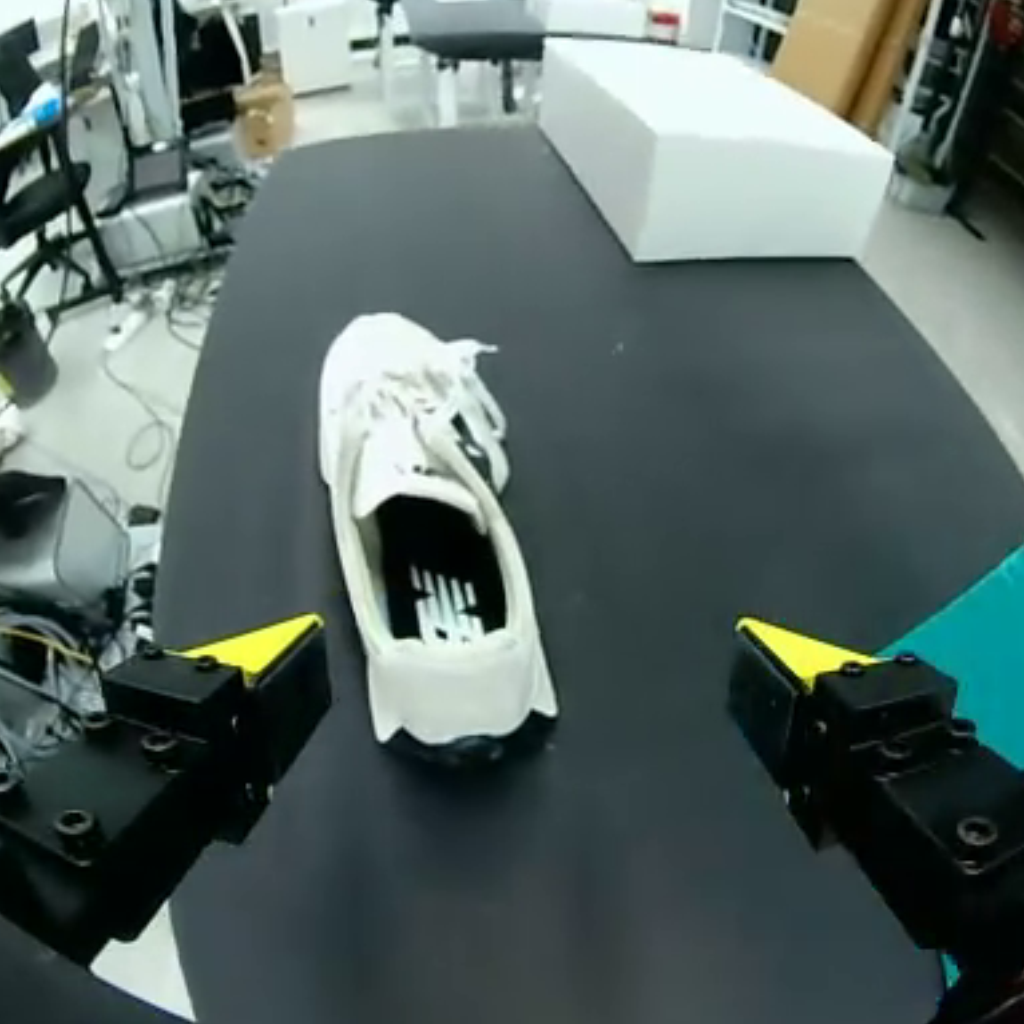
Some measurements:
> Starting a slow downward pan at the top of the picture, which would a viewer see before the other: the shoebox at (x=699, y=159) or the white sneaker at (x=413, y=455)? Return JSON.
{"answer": "the shoebox"}
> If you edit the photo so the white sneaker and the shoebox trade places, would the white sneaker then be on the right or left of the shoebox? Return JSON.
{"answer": "right"}
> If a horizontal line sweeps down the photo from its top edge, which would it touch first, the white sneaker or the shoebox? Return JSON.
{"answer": "the shoebox"}
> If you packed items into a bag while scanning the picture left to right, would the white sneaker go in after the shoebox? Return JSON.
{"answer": "no"}
